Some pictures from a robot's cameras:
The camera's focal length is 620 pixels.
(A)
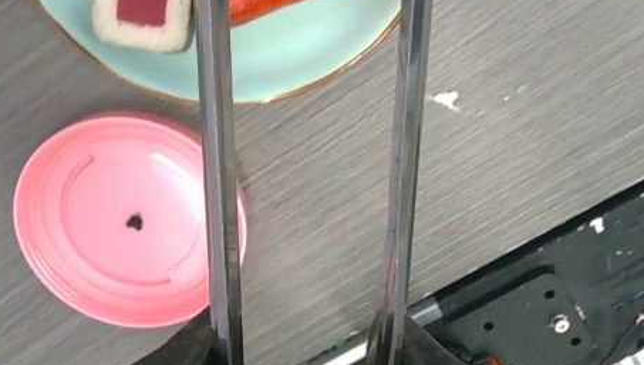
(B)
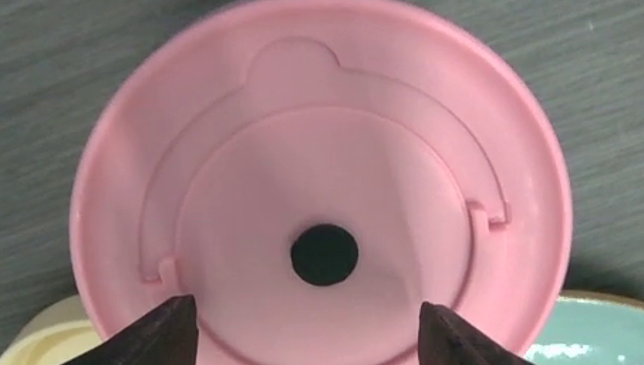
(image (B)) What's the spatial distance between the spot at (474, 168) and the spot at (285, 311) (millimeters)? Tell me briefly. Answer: Just about 59 mm.
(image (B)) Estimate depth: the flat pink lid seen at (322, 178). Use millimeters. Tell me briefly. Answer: 145 mm or so.
